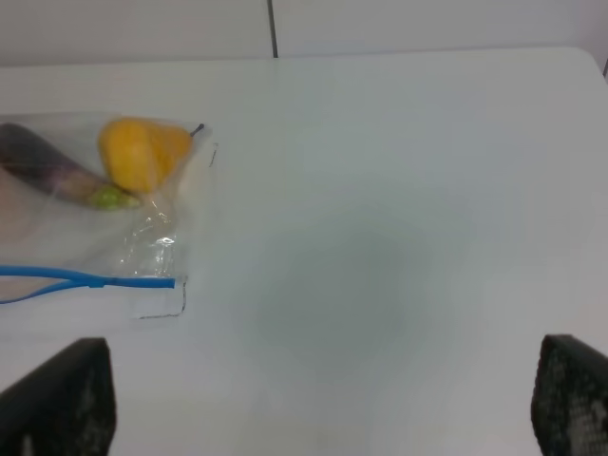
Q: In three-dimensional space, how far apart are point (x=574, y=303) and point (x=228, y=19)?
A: 49.4 cm.
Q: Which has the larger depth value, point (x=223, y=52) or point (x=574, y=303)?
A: Point (x=223, y=52).
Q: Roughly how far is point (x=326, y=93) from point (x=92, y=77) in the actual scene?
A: 29.6 cm.
